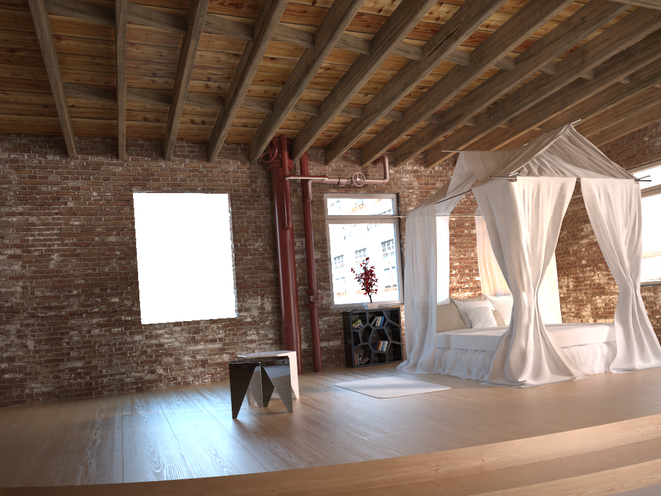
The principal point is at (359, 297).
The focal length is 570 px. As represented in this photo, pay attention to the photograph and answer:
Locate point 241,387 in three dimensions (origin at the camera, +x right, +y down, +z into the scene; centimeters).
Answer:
(-102, 79, 499)

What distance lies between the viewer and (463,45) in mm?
5936

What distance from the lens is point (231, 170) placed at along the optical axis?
26.8ft

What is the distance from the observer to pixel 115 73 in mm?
5778

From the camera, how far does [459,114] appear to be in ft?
24.3

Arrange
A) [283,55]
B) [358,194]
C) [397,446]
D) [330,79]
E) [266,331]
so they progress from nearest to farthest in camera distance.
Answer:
[397,446]
[283,55]
[330,79]
[266,331]
[358,194]

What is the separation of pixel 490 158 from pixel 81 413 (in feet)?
17.5

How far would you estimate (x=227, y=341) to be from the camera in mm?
8032

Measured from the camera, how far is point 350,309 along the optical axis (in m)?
8.78

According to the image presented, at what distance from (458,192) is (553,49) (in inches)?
88.7

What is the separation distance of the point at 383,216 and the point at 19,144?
510 centimetres

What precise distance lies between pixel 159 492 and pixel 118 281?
4.92 metres

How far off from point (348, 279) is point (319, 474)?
5740 millimetres

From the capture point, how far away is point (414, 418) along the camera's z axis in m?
4.43

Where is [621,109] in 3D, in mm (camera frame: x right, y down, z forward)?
(3625, -2601, 7888)

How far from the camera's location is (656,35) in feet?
19.7

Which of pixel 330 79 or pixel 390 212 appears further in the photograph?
pixel 390 212

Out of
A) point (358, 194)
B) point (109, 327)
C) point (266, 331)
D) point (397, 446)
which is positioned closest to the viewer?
point (397, 446)

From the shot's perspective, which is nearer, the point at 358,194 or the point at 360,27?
the point at 360,27

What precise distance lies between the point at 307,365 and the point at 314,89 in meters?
3.90

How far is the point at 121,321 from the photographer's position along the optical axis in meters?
7.51

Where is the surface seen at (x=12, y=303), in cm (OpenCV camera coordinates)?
(-428, 7, 703)
